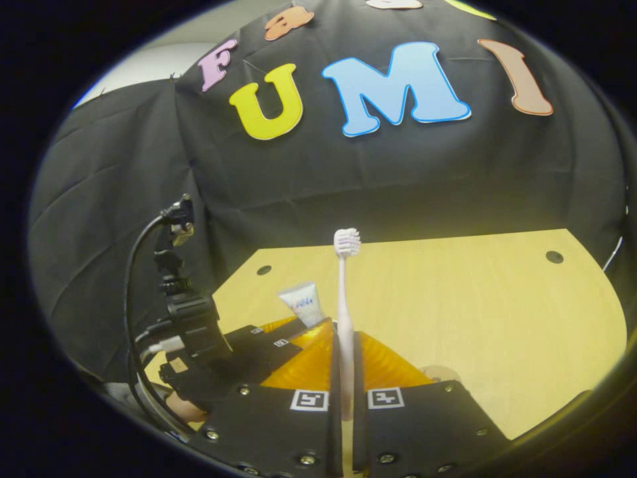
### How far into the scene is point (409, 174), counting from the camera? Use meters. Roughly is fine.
0.52

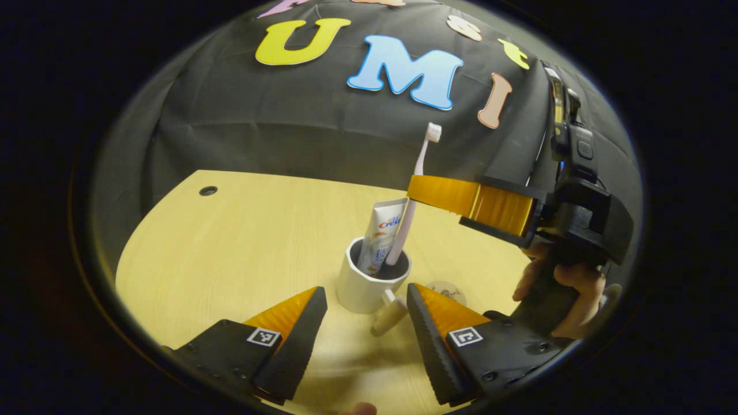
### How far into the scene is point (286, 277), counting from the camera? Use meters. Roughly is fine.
0.26

